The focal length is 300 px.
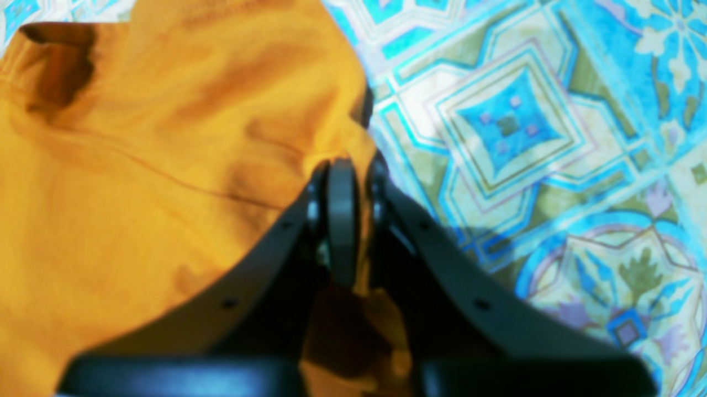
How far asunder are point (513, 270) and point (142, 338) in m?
0.120

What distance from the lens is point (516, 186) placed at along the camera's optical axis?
0.394 ft

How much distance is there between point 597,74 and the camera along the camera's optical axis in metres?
0.122

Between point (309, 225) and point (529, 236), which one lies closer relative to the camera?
point (309, 225)

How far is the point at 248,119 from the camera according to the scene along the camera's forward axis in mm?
117

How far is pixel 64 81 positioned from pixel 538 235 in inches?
7.91

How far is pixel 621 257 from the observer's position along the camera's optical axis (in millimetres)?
117

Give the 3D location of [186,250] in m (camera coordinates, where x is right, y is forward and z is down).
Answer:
(-0.063, 0.116, 0.020)

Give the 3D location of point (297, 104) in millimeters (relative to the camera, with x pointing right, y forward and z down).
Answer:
(-21, 116, -36)

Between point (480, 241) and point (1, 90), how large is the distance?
0.202 meters

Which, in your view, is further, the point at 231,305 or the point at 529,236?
the point at 529,236

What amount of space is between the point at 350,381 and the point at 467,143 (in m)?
0.100

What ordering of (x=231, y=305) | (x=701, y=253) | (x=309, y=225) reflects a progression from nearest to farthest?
(x=231, y=305), (x=309, y=225), (x=701, y=253)

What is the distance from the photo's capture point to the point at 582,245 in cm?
11.8

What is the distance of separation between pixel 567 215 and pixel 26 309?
0.727 ft

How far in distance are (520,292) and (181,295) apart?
0.430ft

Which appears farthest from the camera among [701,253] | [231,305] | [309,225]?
[701,253]

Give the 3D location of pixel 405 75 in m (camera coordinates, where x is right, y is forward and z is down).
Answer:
(0.022, 0.125, -0.051)

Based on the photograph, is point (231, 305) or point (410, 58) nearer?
point (231, 305)

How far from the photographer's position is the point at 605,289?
117 millimetres

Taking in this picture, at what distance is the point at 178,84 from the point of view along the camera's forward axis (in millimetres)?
120

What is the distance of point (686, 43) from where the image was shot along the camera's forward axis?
4.78 inches

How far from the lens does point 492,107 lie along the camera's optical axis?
122 millimetres
